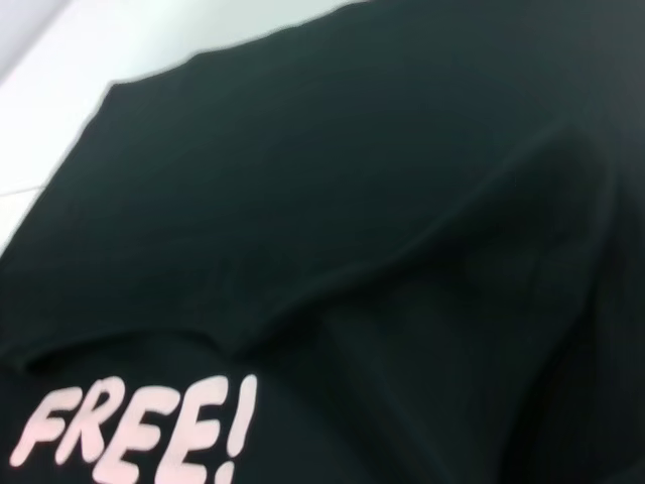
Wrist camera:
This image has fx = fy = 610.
The distance between the lens and the surface at (x=432, y=78) is 39.7 centimeters.
Relative to the camera, the surface at (x=504, y=117) sits at a depth of 34.4 centimeters.
Depth comparison of the surface at (x=466, y=86) and the surface at (x=37, y=76): the farther is the surface at (x=37, y=76).
The surface at (x=373, y=139) sits 39.0 centimeters from the camera.
The surface at (x=170, y=170) sits 47.1 centimeters from the camera.
